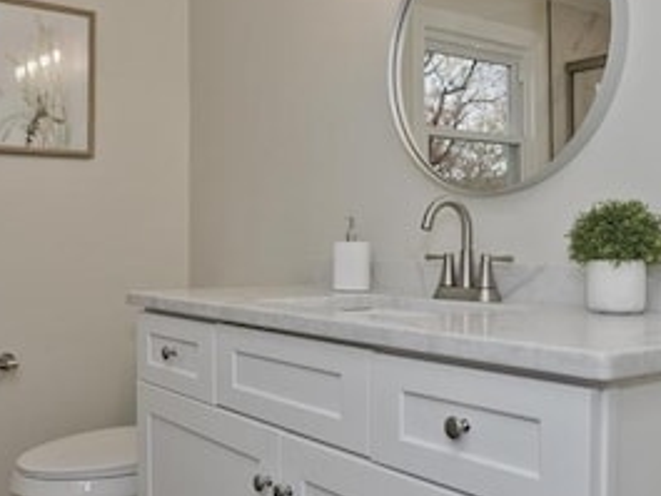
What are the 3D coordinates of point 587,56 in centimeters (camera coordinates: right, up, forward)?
(49, 37, 153)

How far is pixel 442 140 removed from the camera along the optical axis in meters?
1.84

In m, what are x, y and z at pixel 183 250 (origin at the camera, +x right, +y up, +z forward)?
(-0.54, -0.01, 2.86)

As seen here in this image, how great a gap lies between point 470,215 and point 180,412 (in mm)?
774

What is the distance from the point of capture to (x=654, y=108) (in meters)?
1.43

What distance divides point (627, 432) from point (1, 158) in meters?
2.14

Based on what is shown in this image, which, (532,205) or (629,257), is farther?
(532,205)

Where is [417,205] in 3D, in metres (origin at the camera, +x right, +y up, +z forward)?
(0.21, 0.10, 1.92)

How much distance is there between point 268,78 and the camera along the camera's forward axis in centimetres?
243

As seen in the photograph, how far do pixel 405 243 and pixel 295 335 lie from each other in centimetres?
64

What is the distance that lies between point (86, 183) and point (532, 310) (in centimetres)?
169

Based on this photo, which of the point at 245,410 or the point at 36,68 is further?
the point at 36,68

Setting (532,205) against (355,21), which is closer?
(532,205)

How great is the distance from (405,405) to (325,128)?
1188mm

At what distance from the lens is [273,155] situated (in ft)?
7.93

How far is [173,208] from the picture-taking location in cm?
284

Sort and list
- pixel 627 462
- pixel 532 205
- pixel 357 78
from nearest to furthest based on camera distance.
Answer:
pixel 627 462 < pixel 532 205 < pixel 357 78

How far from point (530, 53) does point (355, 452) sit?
0.91 metres

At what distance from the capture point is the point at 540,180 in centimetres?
161

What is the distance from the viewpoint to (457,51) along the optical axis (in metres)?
1.82

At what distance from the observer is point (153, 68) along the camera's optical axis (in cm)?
279

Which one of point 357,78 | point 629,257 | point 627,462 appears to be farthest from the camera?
point 357,78

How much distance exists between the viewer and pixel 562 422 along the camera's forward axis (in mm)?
939
